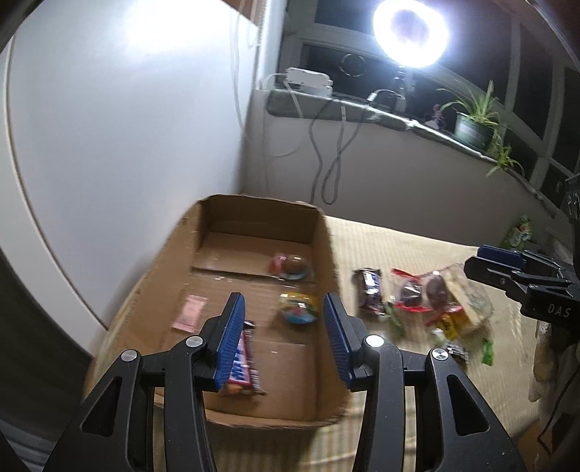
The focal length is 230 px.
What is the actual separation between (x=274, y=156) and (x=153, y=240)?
48.9cm

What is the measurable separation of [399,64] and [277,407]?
3.013 feet

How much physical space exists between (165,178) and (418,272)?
0.41 meters

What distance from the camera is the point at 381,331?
23.4 cm

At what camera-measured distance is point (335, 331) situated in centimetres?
8.6

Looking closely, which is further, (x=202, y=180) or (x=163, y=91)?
(x=202, y=180)

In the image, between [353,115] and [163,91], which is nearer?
[163,91]

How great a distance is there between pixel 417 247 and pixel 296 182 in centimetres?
44.4

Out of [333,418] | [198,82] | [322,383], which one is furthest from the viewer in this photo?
[198,82]

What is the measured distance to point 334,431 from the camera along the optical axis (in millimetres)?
140

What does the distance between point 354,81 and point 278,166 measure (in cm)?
152.4

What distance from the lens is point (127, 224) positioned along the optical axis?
0.21 meters

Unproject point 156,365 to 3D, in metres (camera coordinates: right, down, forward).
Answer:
(-0.049, 0.048, 0.063)

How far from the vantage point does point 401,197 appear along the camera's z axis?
0.68m

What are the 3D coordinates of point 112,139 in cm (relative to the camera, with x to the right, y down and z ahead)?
(-17.4, -9.7, 15.7)

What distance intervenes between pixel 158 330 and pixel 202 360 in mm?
146

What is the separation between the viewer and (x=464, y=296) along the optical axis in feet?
0.80

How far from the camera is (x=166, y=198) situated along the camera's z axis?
29.6cm

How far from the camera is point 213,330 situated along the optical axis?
0.09m

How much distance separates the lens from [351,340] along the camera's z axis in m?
0.08

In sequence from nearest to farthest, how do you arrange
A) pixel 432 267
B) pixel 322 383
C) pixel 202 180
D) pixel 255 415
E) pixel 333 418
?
pixel 333 418 → pixel 255 415 → pixel 322 383 → pixel 432 267 → pixel 202 180

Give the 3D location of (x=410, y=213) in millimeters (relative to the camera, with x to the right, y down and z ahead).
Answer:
(422, -81, 710)
